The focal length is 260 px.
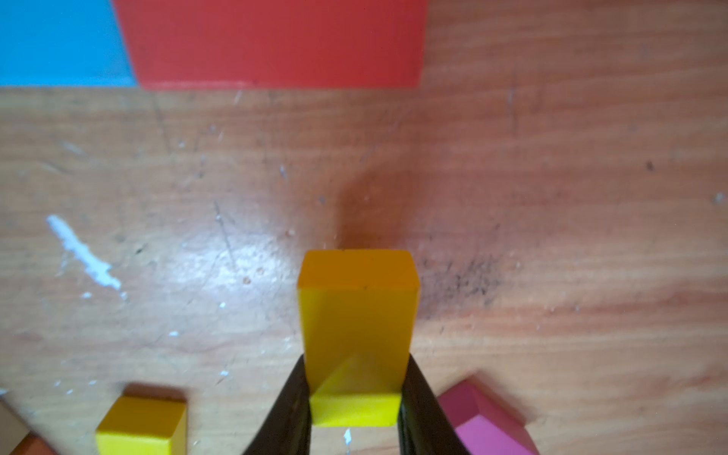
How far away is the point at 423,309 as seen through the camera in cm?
10.6

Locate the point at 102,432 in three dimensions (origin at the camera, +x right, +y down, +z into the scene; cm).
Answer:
(-10.3, 7.9, 10.3)

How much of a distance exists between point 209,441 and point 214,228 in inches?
4.72

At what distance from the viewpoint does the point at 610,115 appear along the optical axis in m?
0.079

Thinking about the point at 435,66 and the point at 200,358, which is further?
the point at 200,358

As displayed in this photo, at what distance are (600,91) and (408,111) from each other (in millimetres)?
58

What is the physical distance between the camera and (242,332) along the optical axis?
104 mm

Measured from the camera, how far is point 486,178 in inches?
3.32

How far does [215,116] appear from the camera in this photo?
2.84 inches

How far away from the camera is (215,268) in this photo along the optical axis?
0.092 metres

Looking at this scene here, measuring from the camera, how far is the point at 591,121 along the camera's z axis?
7.9 centimetres

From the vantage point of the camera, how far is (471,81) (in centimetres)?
7.3

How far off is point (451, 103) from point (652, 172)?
3.03 inches

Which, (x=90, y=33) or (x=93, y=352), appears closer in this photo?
(x=90, y=33)

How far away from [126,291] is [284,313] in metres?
0.057

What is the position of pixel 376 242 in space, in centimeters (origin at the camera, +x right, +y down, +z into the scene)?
(0.7, 0.6, 9.1)

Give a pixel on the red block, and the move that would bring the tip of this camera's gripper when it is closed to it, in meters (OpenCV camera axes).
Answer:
[275, 38], offset (-0.018, -0.087, -0.042)

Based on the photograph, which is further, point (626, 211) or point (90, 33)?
point (626, 211)

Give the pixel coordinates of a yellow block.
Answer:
(357, 311)
